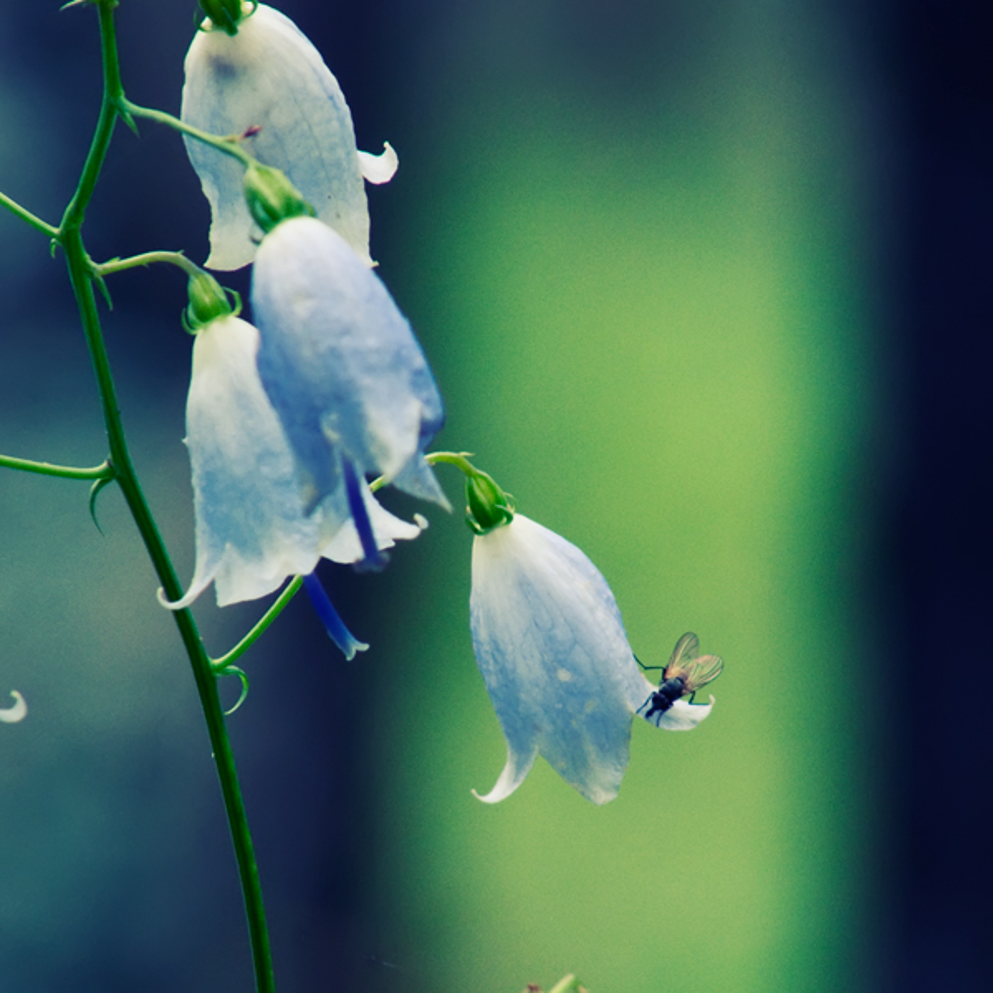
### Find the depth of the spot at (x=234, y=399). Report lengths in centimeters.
Close to 8.2 cm.

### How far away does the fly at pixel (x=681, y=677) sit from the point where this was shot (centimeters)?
It's 10.3 cm away.

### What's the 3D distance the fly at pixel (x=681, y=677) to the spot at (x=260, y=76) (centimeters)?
4.7 cm

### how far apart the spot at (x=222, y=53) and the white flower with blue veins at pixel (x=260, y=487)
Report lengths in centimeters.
About 2.6 cm.

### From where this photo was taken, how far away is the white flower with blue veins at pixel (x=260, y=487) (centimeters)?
About 8.2 cm.

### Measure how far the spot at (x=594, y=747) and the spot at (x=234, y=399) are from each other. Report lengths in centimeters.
I'd say 3.0 cm.

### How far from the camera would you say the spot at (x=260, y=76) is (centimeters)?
Looks like 8.8 cm.

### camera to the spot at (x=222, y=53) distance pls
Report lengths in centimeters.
Close to 8.8 cm.

